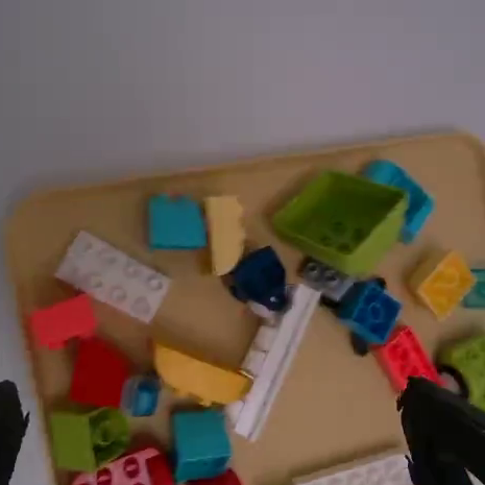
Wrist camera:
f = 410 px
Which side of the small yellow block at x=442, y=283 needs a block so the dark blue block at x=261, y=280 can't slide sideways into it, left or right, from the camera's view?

left

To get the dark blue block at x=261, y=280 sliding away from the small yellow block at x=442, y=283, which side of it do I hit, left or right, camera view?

right

